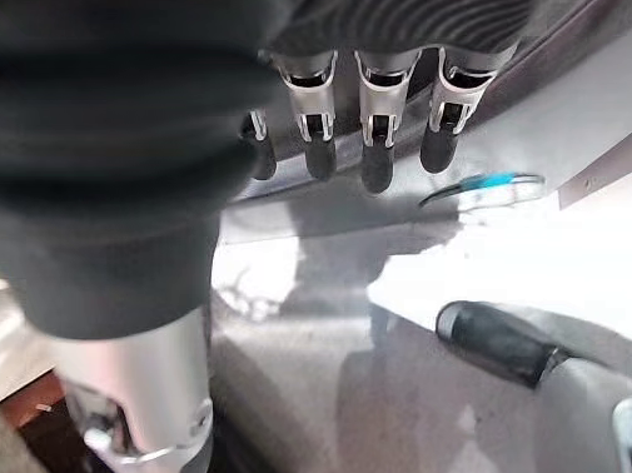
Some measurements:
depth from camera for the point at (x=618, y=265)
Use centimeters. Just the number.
47.4
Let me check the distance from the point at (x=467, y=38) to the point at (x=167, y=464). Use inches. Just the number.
4.1
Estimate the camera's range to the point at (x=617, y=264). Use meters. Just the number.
0.474
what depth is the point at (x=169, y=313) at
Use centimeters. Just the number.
6.7
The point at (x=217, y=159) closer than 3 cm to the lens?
No
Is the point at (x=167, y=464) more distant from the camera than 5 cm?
Yes
